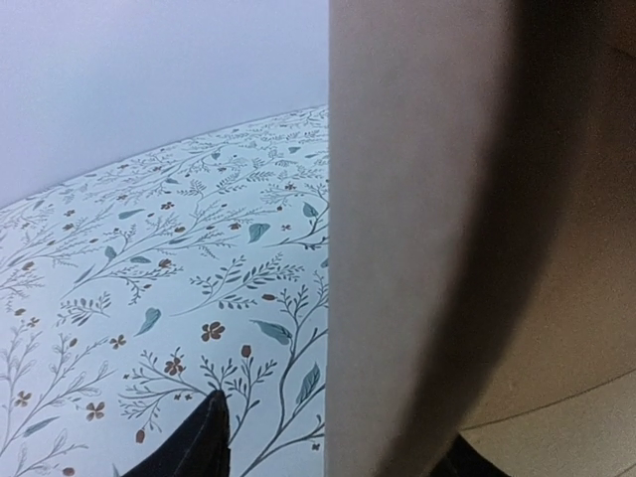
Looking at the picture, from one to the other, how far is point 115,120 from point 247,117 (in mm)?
264

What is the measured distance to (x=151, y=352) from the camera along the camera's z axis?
0.630 feet

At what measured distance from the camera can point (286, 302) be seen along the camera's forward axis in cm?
23.3

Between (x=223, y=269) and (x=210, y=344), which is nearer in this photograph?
(x=210, y=344)

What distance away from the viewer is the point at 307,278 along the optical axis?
0.835 feet

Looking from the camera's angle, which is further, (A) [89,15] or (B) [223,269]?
(A) [89,15]

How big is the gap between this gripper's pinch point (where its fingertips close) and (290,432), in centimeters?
7.8

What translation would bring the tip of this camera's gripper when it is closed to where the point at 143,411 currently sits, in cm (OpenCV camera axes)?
(-9.7, 4.7, 6.3)

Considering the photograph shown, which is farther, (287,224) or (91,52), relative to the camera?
(91,52)

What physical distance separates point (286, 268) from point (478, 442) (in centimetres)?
18.4

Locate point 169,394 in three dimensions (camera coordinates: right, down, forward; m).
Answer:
(-0.084, 0.092, 0.168)

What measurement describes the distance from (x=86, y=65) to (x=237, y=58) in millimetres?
277

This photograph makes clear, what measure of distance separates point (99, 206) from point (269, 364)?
0.316 meters

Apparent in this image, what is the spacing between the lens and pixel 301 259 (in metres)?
0.274

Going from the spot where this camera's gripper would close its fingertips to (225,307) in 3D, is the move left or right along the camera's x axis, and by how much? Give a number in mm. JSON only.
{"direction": "left", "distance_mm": 63}

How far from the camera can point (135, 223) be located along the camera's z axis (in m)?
0.327

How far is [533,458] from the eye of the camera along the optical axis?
4.91 inches

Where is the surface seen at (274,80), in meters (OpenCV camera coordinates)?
(-0.083, -0.314, 0.647)

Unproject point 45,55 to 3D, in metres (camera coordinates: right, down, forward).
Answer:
(-0.396, -0.262, 0.340)

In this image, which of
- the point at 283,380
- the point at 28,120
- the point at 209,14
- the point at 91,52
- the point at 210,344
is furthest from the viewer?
the point at 209,14

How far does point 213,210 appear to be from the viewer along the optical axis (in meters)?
0.344

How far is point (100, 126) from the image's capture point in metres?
0.452

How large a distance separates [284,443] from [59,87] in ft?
1.783

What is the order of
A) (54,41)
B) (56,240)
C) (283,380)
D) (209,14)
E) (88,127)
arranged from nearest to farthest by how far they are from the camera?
(283,380)
(56,240)
(54,41)
(88,127)
(209,14)

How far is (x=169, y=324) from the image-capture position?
213 mm

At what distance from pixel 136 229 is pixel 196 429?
0.296 meters

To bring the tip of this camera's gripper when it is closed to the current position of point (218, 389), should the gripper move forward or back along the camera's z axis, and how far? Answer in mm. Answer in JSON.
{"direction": "forward", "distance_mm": 81}
